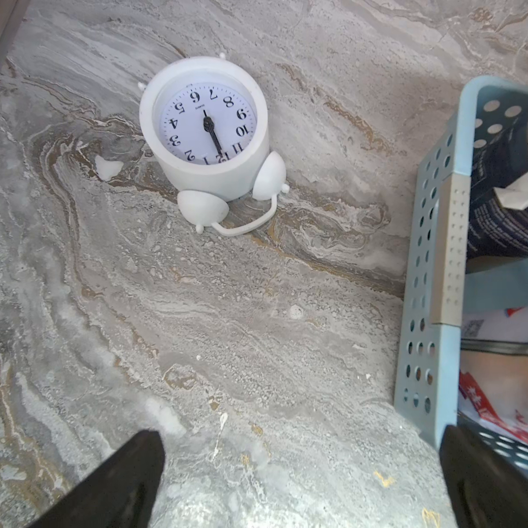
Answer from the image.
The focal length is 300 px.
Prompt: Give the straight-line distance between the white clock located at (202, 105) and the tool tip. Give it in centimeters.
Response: 21.5 centimeters

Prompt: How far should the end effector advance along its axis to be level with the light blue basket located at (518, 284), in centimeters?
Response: 14.9 centimeters

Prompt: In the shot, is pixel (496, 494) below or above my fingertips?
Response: below

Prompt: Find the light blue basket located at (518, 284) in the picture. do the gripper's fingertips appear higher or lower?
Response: lower

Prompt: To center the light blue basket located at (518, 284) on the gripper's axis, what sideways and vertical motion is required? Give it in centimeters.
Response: right by 17.8 centimeters, down by 3.2 centimeters

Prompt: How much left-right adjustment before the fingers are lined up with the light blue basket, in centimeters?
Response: right by 17.8 centimeters

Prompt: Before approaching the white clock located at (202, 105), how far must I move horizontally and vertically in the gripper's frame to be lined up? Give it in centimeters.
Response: left by 7.3 centimeters, up by 9.1 centimeters

